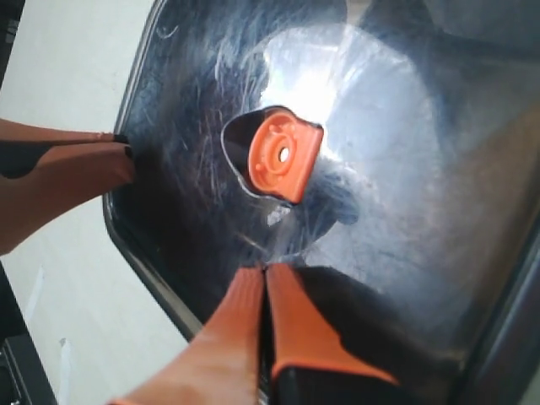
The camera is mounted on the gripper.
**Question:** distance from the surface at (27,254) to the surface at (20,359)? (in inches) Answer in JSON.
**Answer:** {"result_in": 4.6}

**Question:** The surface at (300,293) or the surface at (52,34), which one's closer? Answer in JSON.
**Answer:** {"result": "surface at (300,293)"}

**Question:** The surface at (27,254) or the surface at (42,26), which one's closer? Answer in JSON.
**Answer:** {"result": "surface at (27,254)"}

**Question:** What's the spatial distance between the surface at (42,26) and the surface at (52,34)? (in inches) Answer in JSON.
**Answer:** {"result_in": 2.1}

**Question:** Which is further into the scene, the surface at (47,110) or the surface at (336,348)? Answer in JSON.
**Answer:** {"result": "surface at (47,110)"}

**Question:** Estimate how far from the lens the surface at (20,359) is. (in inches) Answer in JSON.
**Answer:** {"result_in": 16.5}

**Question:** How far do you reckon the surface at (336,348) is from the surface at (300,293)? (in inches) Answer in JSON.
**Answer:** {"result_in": 0.9}

